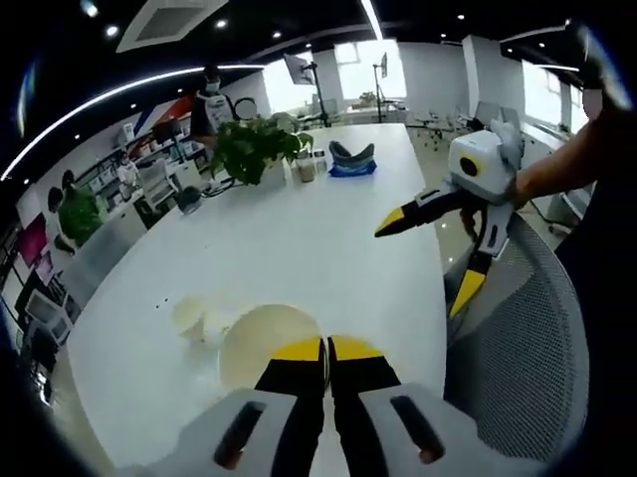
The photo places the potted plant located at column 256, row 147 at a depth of 63.7 centimeters.
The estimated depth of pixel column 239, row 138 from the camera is 62.9 centimeters.
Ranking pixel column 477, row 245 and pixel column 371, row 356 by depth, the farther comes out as pixel column 477, row 245.
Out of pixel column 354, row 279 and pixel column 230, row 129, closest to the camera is pixel column 354, row 279.
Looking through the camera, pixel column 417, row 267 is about 36.9 centimeters away.
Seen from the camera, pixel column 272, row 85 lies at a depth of 461.4 centimeters.
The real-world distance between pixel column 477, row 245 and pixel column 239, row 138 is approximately 73.1 centimeters.
